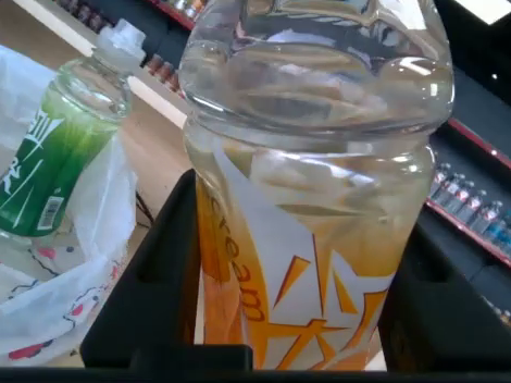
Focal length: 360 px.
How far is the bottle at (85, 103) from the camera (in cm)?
33.6
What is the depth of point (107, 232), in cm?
35.7
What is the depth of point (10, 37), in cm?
54.0
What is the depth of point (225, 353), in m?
0.060
